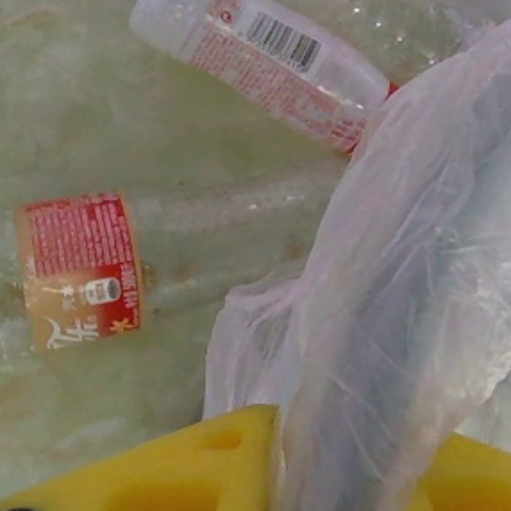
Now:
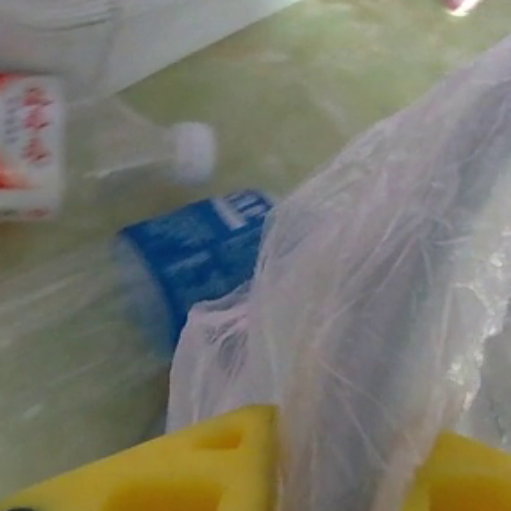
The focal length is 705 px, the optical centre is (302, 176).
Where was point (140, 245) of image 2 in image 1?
out of view
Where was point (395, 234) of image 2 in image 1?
moved
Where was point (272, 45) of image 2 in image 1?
out of view
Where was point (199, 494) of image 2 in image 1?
on the gripper
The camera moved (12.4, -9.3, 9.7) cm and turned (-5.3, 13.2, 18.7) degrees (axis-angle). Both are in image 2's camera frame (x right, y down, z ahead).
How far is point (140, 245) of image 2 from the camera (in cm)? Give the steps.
Same point in image 1: out of view, so can't triangulate
Estimated depth ≈ 29.6 cm
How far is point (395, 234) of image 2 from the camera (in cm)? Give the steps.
Same point in image 1: it moved, so can't triangulate
Estimated depth ≈ 7.7 cm
